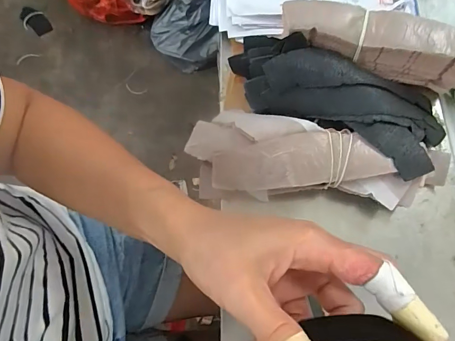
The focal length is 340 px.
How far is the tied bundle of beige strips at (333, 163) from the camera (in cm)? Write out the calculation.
Endpoints: (183, 150), (448, 166)
True span ≈ 24.6 cm
Span in the image = √((448 − 183)² + (166 − 150)²) = 265 px
Distance from the camera = focal length × true span ÷ span in the image = 340 × 24.6 ÷ 265 = 31.6 cm
